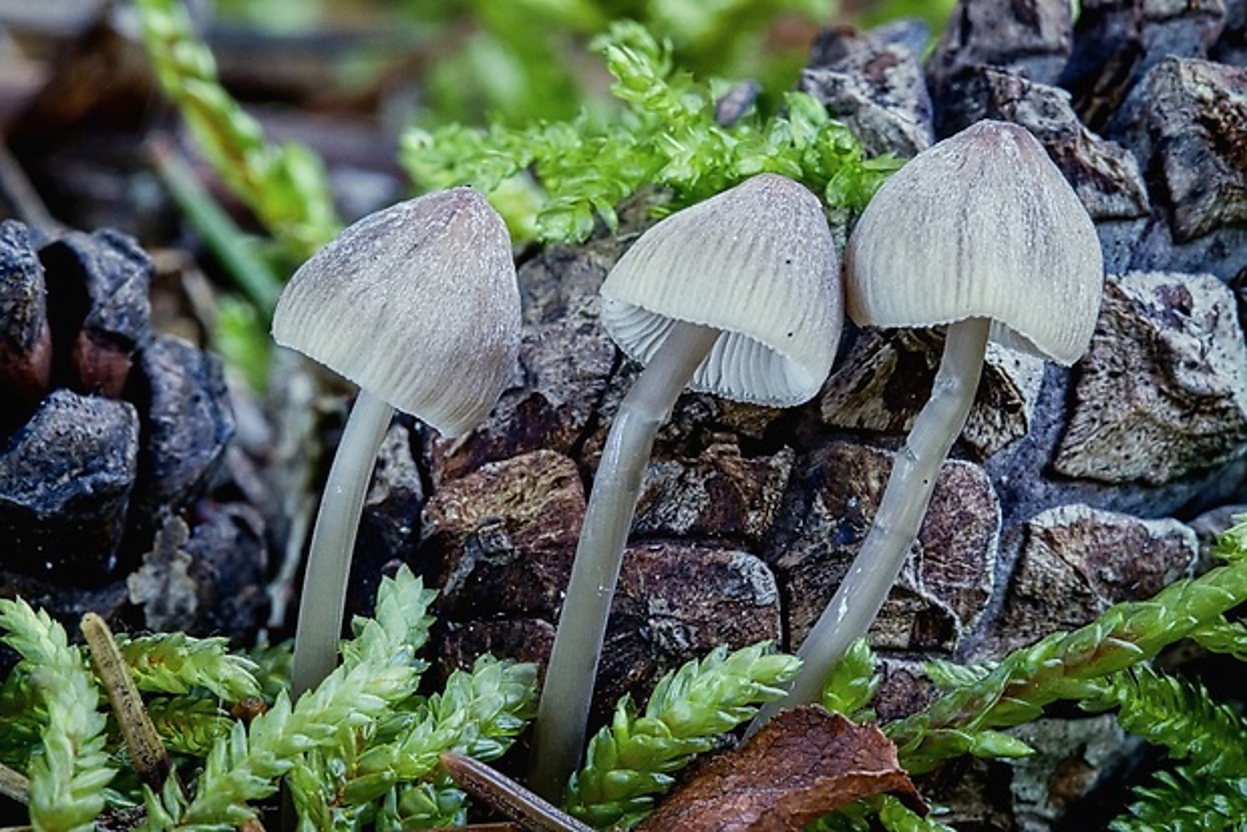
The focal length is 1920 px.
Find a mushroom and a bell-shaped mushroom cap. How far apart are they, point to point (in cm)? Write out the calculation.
Mushroom: pixel (698, 336), depth ≈ 10.9 cm
Bell-shaped mushroom cap: pixel (980, 246), depth ≈ 10.2 cm
Offset across the image ≈ 1.5 cm
Depth offset = 10.9 − 10.2 = 0.7 cm
Distance = √(offset across the image² + depth offset²) = √(1.5² + 0.7²) = 1.7 cm
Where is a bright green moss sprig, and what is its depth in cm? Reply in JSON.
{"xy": [640, 151], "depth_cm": 12.7}
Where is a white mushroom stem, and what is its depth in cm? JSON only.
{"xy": [606, 555], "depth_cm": 10.9}
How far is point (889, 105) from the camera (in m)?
0.124
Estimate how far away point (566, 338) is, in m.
0.120
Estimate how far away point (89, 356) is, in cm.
12.1
